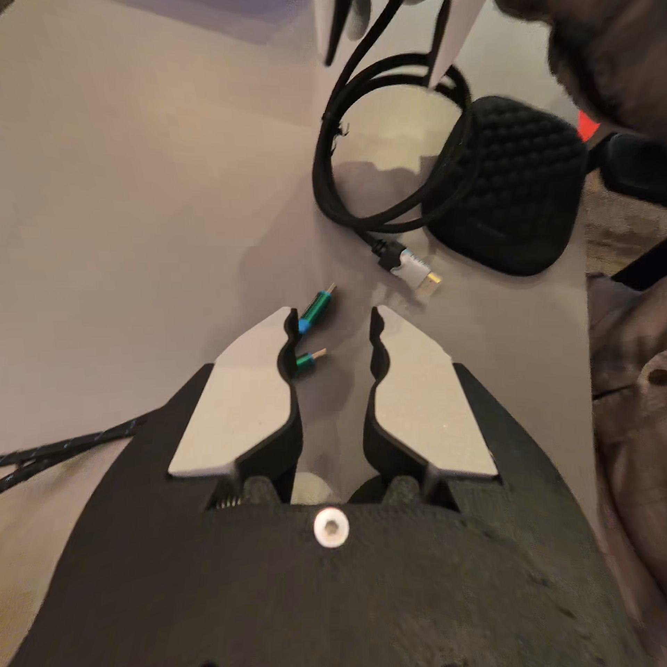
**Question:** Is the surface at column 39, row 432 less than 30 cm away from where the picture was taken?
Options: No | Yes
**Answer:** Yes

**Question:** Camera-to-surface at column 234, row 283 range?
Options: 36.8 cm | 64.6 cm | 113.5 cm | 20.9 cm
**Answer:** 20.9 cm

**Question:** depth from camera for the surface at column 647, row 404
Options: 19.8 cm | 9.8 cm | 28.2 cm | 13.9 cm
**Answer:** 19.8 cm

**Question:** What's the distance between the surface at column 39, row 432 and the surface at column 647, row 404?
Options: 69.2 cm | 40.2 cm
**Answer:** 40.2 cm

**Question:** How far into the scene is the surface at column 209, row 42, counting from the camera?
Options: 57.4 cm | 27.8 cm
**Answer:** 27.8 cm

